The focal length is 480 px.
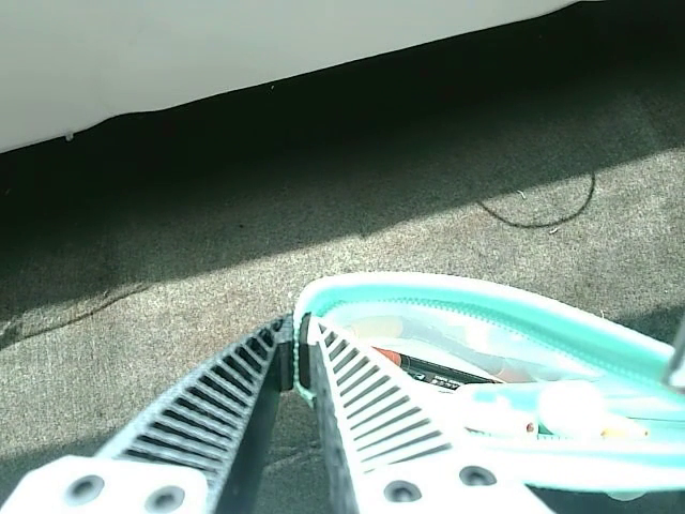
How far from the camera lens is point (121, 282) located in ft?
1.07

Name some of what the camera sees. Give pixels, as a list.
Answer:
- table (214, 246)
- white wall (161, 54)
- pen (438, 373)
- pouch (482, 311)
